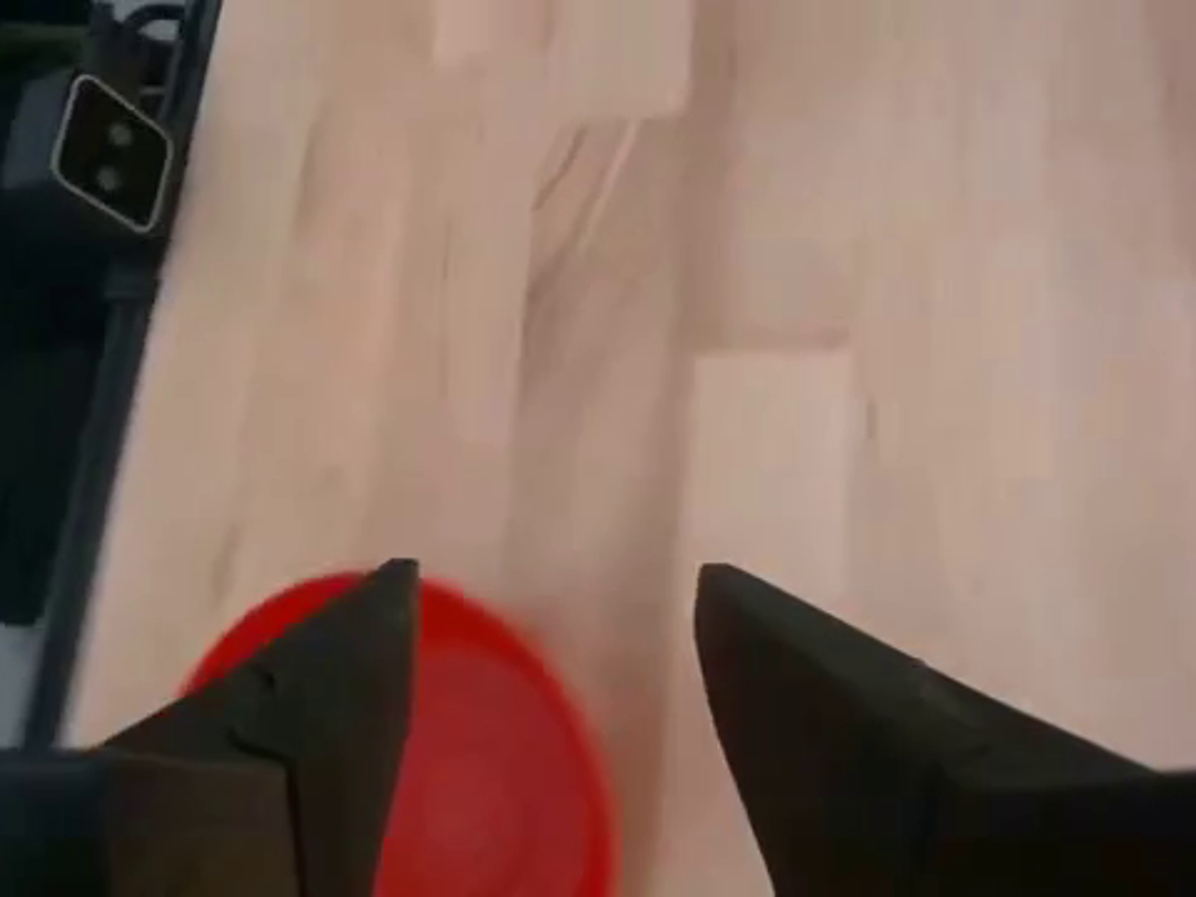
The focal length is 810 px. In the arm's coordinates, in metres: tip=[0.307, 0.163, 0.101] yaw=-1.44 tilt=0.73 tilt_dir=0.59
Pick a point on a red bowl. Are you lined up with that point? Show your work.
Red bowl: pixel (499, 825)
Spot straight below the gripper: (697, 636)
Gap right in the image ≈ -0.054 m
Gap up in the image ≈ -0.048 m
Image right, in the arm's axes = (cos(yaw), sin(yaw)) = (cos(-1.44), sin(-1.44)) = (0.130, -0.991)
Image up, in the arm's axes = (-sin(yaw), cos(yaw)) = (0.991, 0.130)
Move = gap right × image right + gap up × image up = -0.054 × (0.130, -0.991) + (-0.048) × (0.991, 0.130) = (-0.055, 0.047) m
New position = tip + move = (0.307, 0.163) + (-0.055, 0.047) = (0.252, 0.210) m
Distance to move = √((-0.055)² + 0.047²) = 0.072 m
Lined up (within 0.02 m)? 0.072 ≥ 0.02, so no
